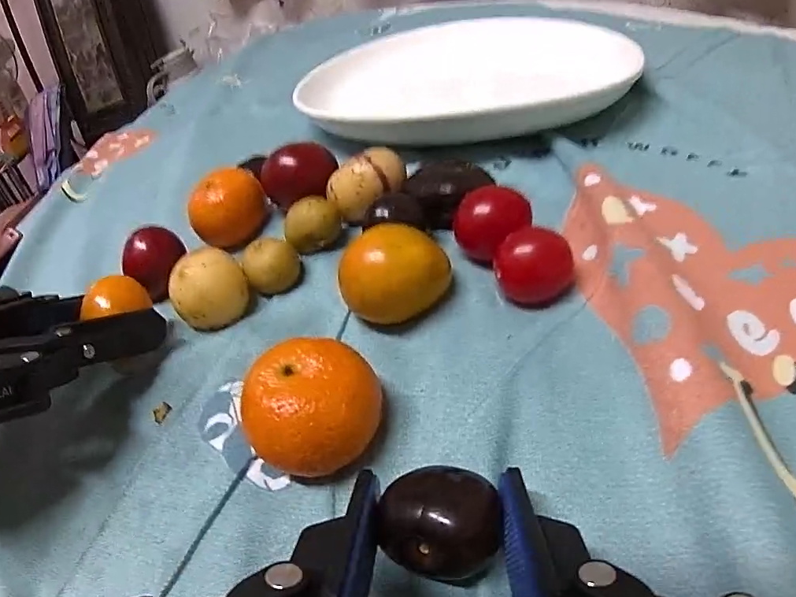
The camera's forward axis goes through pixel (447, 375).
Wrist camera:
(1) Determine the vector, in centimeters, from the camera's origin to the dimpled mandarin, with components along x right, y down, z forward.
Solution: (-3.6, 1.2, 13.1)
